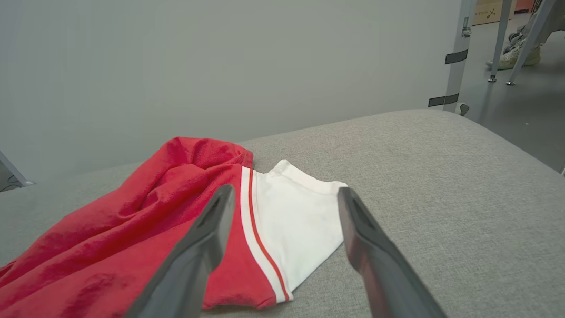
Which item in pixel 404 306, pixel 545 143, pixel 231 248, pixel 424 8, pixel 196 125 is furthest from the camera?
pixel 545 143

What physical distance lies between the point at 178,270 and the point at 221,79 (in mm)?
552

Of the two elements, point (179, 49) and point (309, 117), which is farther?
point (309, 117)

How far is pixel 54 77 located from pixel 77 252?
55.1 centimetres

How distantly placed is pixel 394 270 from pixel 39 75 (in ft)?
2.60

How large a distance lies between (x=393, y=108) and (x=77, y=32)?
699 mm

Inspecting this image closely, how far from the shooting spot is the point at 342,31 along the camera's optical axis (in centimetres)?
51.7

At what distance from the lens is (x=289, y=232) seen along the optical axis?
235 millimetres

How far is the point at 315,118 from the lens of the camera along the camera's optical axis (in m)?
0.62

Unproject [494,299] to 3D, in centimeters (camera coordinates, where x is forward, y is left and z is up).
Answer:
(16.8, -14.3, -9.5)

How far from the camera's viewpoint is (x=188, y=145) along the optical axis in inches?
12.18

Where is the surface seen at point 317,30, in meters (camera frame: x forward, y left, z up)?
(0.515, -0.068, 0.252)

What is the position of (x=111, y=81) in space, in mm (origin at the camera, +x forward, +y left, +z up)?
(570, 384, 173)

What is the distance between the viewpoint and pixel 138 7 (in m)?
0.49

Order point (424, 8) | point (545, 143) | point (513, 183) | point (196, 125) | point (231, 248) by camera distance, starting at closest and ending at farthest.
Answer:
1. point (231, 248)
2. point (513, 183)
3. point (424, 8)
4. point (196, 125)
5. point (545, 143)

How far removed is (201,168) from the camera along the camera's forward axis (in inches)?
11.11

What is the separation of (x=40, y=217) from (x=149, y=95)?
13.47 inches

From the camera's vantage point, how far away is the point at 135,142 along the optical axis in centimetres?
65.8

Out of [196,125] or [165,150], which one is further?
[196,125]

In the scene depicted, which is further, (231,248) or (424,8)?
(424,8)

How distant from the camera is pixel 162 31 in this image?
0.52m

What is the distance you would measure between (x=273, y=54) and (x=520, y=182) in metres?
0.45

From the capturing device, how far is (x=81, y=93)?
0.59m
